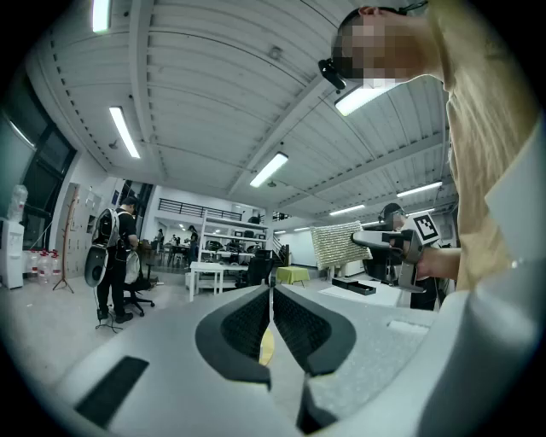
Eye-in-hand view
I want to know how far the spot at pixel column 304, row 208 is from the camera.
approx. 524.1 centimeters
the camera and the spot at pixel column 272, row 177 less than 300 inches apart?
yep
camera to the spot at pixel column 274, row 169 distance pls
approx. 223.3 centimeters
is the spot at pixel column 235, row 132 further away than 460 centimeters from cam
nope
